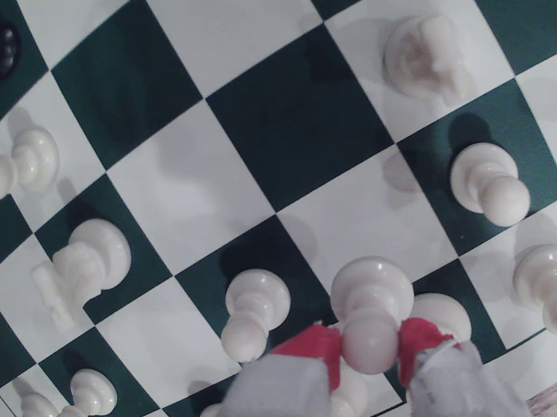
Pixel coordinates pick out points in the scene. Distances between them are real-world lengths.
Q1. Could you work out the distance between point (120,133) and point (533,340)?
A1. Straight line: 13.7cm.

Q2. Give me the range from the camera to point (140,315).
A2. The depth is 17.0cm.

Q3. From this vantage point, how far off is point (35,412)?
A3. That's 18.1cm.

Q4. Is point (120,133) more distant from the camera than 40cm?
A4. no

Q5. What is the distance between the camera and point (220,81)?
A5. The camera is 14.5cm from point (220,81).

Q6. How far back from the lens is point (533,340)?
A6. That's 15.5cm.

